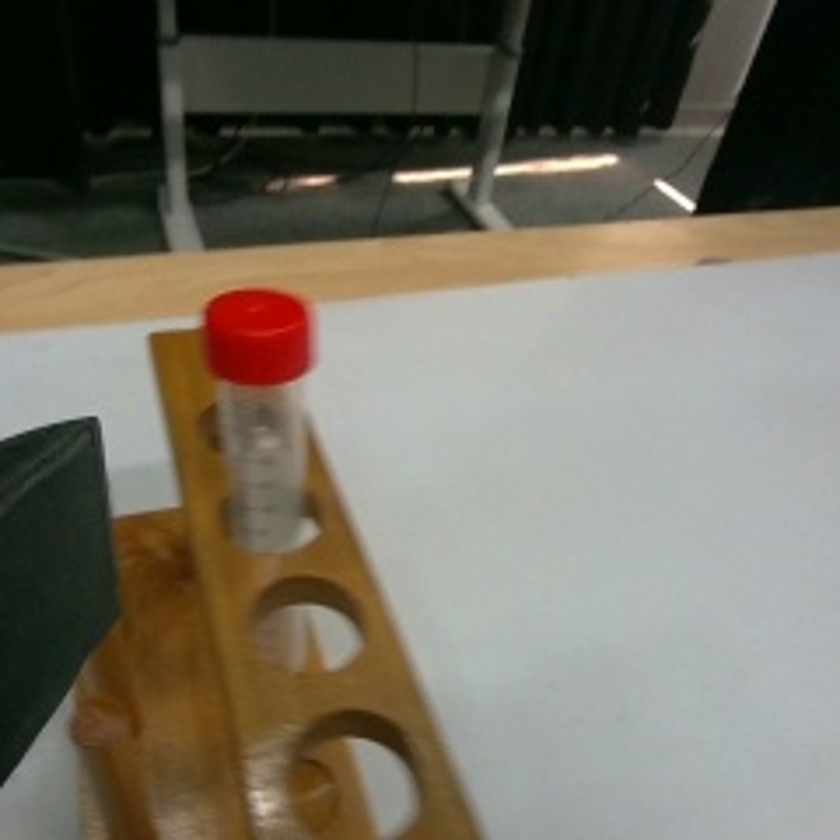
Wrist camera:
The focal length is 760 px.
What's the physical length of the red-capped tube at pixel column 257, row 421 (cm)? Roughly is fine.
Around 6 centimeters.
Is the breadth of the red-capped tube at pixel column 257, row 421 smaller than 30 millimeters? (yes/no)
Yes.
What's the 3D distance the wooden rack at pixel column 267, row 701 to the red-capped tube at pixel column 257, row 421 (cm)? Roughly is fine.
Around 5 centimeters.
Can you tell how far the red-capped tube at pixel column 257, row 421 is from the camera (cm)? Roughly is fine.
Around 15 centimeters.
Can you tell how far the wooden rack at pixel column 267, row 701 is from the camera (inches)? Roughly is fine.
Around 5 inches.
